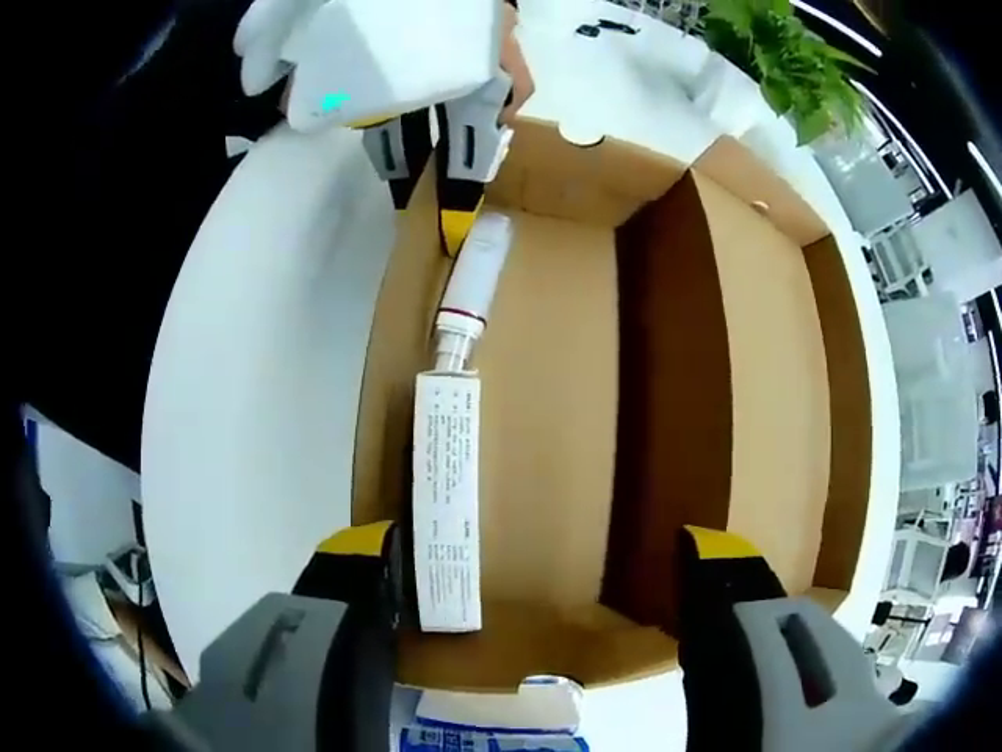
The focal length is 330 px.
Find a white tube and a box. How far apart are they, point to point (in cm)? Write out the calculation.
White tube: pixel (467, 298), depth ≈ 18.6 cm
Box: pixel (669, 359), depth ≈ 18.9 cm
Offset in the image plane ≈ 12.7 cm
Depth offset = 18.9 − 18.6 = 0.3 cm
Straight-line distance = √(offset in the image plane² + depth offset²) = √(12.7² + 0.3²) = 12.7 cm
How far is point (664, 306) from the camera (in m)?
0.197
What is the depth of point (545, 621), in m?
0.157
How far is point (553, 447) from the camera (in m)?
0.209
